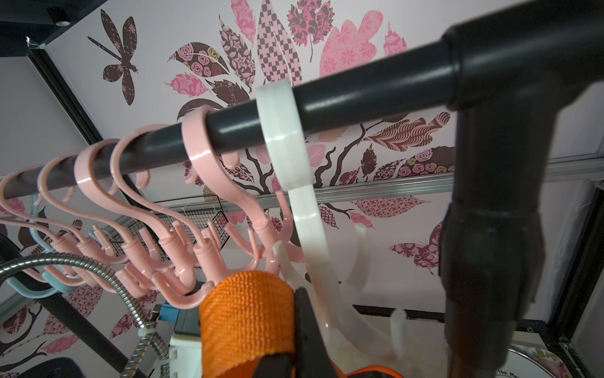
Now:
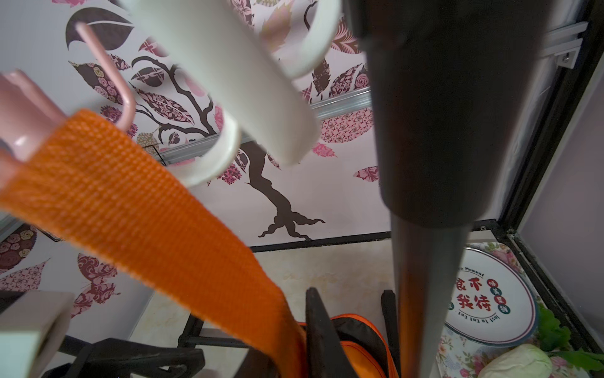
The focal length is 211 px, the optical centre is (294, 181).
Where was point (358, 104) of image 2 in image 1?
[400, 192]
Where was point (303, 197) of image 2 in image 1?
[335, 260]
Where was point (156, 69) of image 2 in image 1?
hidden
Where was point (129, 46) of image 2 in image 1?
hidden
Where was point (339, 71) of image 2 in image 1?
[385, 162]
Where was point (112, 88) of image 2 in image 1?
hidden
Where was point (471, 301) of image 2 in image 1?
out of view
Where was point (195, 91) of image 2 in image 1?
[261, 160]
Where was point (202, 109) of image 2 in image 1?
[263, 173]
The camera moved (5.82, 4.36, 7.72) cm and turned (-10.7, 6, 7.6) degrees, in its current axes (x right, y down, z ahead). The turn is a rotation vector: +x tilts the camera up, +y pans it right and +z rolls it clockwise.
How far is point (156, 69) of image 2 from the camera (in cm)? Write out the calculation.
Match in image 1: hidden, so can't triangulate
Depth ≈ 44.9 cm
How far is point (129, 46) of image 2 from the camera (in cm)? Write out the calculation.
Match in image 1: hidden, so can't triangulate
Depth ≈ 42.5 cm
